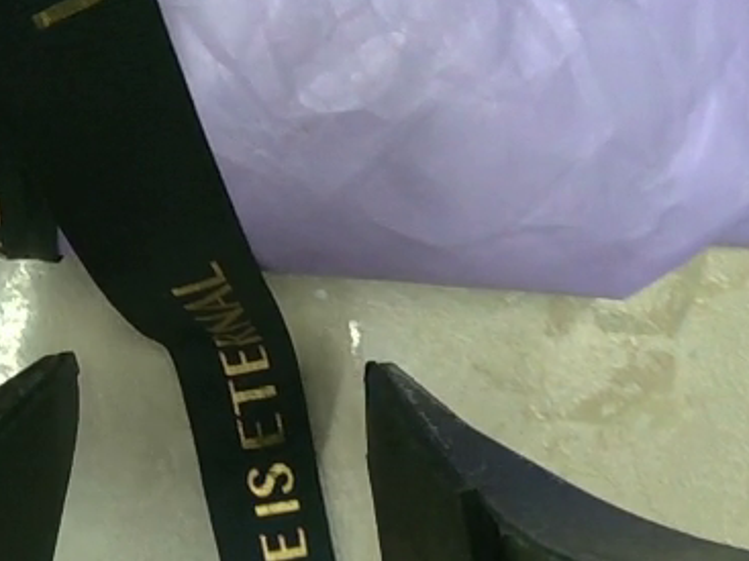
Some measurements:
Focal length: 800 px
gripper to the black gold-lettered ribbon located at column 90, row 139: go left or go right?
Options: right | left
left
